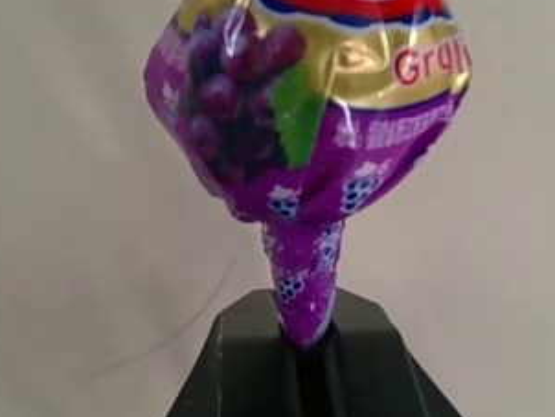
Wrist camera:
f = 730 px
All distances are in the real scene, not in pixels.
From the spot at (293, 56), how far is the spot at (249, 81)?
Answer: 0.5 cm
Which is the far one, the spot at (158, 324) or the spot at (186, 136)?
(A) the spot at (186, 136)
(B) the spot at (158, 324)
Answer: (B)
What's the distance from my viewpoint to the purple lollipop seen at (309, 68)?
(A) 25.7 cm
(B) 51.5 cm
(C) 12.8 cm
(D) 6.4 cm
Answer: (D)
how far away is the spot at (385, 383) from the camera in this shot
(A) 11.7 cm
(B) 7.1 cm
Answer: (B)
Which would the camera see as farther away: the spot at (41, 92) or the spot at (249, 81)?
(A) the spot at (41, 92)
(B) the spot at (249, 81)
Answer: (A)
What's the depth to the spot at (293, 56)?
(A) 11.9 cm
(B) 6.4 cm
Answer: (B)
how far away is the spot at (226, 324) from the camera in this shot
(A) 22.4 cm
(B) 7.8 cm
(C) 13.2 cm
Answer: (B)
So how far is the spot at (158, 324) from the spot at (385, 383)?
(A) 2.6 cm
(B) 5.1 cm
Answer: (B)
